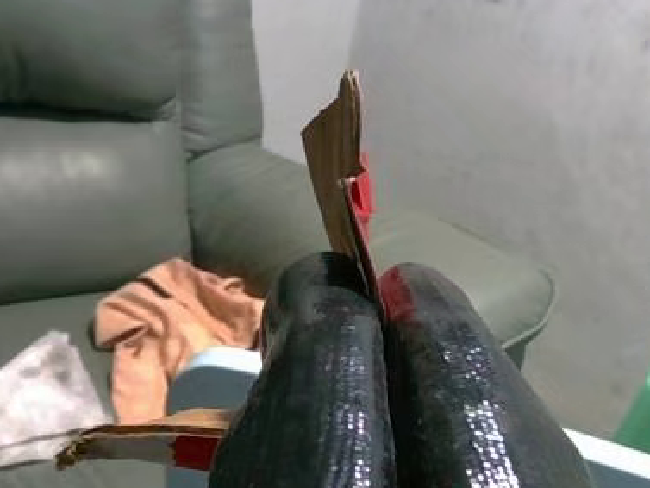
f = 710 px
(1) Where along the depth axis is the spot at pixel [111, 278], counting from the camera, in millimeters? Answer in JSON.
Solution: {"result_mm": 930}
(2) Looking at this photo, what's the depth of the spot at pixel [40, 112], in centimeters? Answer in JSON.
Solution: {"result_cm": 92.4}
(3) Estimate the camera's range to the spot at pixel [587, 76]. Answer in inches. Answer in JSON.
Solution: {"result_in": 42.6}
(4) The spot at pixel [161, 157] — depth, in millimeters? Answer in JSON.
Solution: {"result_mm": 999}
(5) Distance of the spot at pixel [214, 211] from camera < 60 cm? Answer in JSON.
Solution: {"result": false}
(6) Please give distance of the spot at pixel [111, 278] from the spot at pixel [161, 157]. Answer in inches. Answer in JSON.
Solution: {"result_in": 7.5}
